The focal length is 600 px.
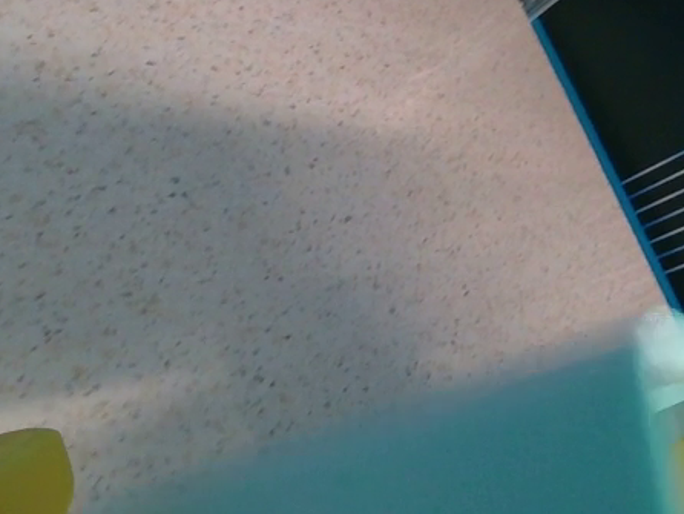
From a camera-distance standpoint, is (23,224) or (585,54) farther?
(585,54)

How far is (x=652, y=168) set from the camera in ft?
2.12

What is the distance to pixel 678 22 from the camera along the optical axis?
2.000 ft

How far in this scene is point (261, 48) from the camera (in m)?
0.38

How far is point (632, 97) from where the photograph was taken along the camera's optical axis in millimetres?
653

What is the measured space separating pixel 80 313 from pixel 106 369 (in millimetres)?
25

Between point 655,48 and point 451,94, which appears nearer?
point 451,94

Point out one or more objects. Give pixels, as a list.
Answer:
- close paper box [387, 493]

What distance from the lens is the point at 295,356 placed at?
0.985ft

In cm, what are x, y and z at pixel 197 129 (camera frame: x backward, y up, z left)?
(-31.8, 6.8, 7.7)

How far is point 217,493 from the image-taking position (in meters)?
0.25

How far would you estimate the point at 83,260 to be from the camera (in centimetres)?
25.4

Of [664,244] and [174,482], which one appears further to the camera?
[664,244]

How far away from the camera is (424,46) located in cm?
50.1

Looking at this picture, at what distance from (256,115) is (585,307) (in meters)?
0.32

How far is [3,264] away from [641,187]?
0.64 meters

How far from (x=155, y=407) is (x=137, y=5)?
218 millimetres

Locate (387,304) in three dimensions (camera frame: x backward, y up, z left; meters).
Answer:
(-0.354, -0.028, -0.027)
